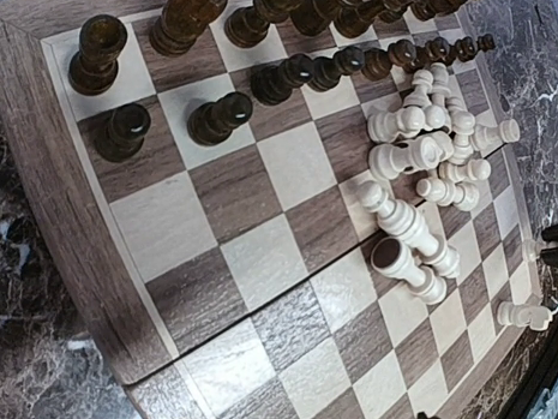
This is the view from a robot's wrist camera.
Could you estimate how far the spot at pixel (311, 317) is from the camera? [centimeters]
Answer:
17 cm.
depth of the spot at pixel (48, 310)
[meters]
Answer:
0.14 m.
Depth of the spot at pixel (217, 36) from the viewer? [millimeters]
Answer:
153 mm.
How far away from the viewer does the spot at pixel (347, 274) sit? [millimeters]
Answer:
178 mm.
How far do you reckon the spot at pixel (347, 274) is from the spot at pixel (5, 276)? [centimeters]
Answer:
14 cm.
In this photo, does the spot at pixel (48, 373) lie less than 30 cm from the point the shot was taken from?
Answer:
Yes.
